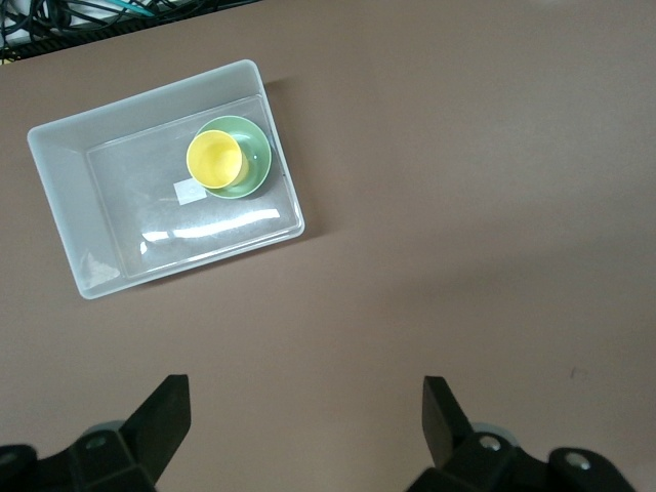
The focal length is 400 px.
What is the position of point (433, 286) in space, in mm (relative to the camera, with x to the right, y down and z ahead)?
(161, 57, 629)

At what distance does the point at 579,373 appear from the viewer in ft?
2.08

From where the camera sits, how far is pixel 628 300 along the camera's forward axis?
62.8 cm

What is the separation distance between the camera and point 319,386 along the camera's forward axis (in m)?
0.64

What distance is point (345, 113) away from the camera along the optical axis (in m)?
0.62

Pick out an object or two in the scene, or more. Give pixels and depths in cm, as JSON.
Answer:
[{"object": "cup", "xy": [213, 158], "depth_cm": 53.7}]

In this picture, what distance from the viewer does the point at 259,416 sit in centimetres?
64.2

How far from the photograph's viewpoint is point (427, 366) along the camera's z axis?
636 mm

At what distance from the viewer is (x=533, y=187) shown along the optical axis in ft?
2.03

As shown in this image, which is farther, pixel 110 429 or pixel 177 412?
pixel 177 412

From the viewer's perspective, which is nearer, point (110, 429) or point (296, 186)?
point (110, 429)

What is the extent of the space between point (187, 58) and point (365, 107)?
0.29 m

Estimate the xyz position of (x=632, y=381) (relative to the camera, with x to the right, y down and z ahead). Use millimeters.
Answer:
(487, 212, 636)

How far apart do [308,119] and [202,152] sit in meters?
0.18

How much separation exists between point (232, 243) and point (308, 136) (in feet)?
0.67

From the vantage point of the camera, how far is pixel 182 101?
56.8 centimetres

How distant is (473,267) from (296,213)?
290 millimetres
